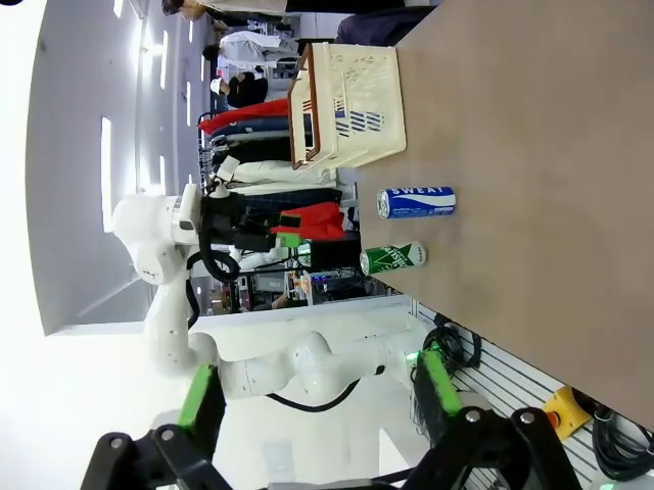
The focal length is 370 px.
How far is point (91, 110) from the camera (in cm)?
256.7
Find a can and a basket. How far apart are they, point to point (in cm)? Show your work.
Can: at (401, 203), depth ≈ 60.1 cm
Basket: at (345, 86), depth ≈ 73.6 cm
Gap across the image ≈ 28.8 cm
Depth gap = 73.6 - 60.1 = 13.5 cm
Total distance = √(gap across the image² + depth gap²) = √(28.8² + 13.5²) = 31.8 cm
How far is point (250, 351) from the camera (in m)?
1.993
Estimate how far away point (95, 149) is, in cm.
273.1
